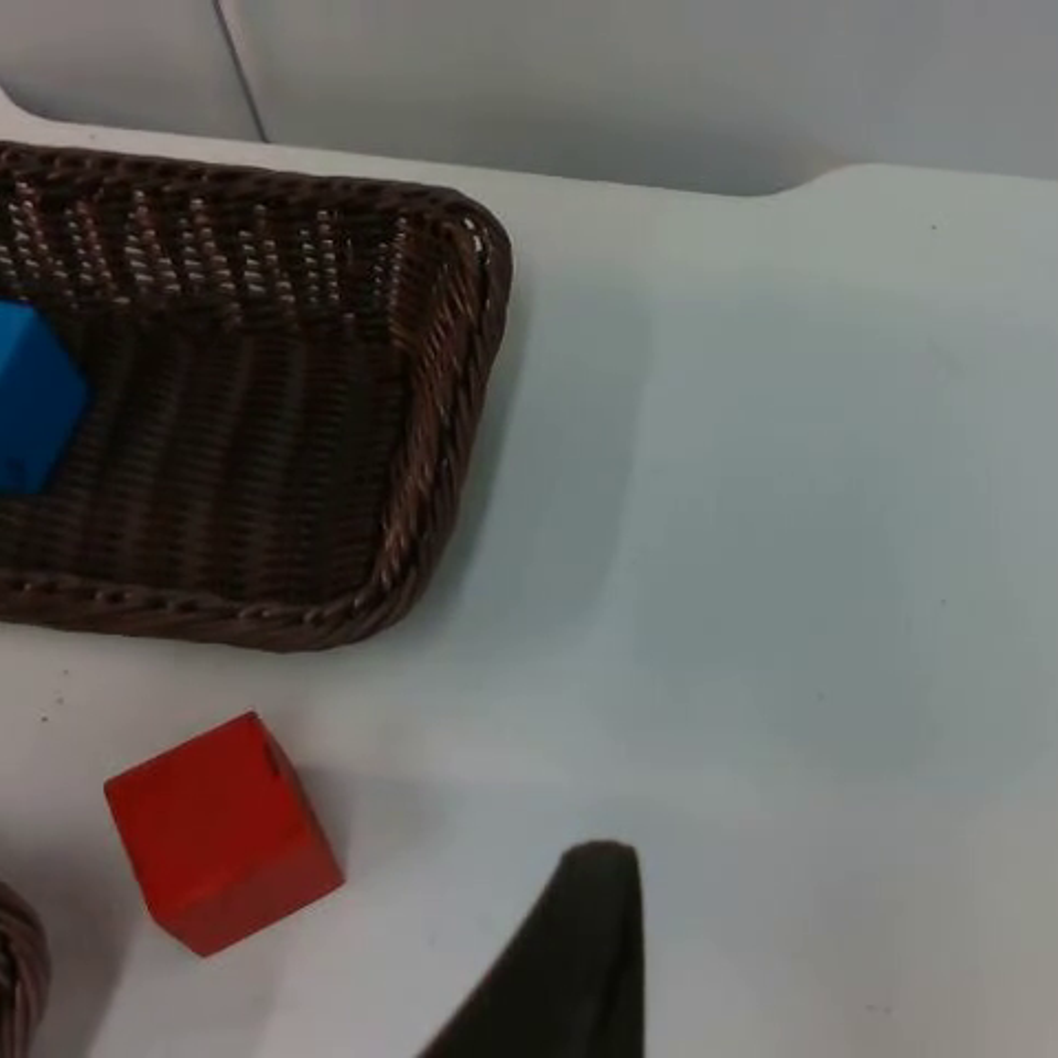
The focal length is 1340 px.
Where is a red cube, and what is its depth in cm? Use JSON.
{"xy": [225, 829], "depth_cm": 40.6}
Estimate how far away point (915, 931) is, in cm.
43.7
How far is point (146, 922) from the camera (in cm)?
44.0
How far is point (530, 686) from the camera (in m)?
0.482
